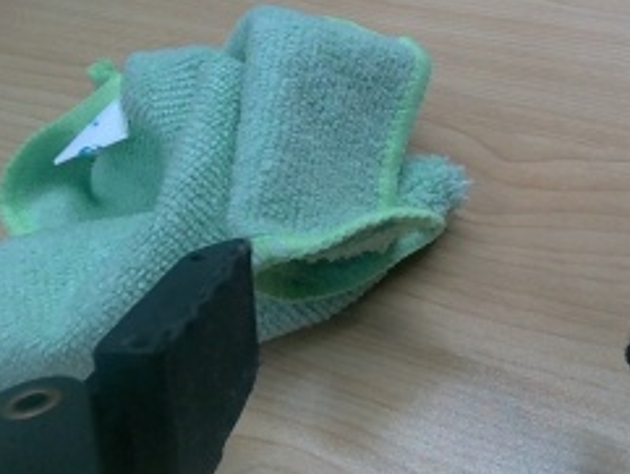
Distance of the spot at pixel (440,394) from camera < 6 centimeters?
no
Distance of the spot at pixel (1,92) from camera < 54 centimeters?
yes
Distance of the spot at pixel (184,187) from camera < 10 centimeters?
no
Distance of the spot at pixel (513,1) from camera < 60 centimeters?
yes
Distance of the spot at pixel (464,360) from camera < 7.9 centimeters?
no
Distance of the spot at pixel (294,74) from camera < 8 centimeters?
no
